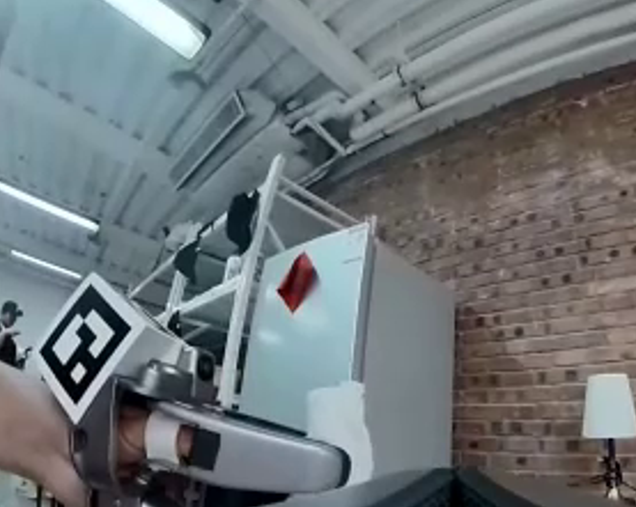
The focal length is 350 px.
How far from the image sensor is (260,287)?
4.334ft

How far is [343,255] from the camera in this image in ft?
3.36

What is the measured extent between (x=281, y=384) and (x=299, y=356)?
0.11 metres

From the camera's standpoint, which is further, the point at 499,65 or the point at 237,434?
the point at 499,65

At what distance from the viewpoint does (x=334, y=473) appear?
169 millimetres

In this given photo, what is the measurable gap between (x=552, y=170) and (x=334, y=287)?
1.05m

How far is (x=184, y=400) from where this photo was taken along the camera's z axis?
8.34 inches

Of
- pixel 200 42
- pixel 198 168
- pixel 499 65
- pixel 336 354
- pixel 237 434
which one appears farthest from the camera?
pixel 198 168

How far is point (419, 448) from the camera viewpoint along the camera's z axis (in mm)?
948

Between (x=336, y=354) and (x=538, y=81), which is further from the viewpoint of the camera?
(x=538, y=81)

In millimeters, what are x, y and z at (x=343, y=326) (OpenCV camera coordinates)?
(61, 191, 912)

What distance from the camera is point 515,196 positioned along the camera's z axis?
132.4 cm

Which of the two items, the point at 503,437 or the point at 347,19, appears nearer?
the point at 503,437

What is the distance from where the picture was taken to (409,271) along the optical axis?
1115 mm

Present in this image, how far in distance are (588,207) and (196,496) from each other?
1405 millimetres

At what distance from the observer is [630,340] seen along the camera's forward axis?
2.465 ft

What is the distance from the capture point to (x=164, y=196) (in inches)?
153.96

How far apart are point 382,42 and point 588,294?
1.77m

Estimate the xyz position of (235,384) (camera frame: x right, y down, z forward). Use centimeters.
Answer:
(-31.2, 45.1, 124.4)

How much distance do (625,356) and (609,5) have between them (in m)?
1.62

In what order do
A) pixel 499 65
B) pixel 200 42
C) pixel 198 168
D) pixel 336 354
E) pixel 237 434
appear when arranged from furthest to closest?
pixel 198 168 → pixel 200 42 → pixel 499 65 → pixel 336 354 → pixel 237 434

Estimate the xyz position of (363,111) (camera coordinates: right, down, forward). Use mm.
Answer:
(239, -864, 2088)

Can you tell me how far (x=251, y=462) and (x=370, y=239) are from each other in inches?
33.97
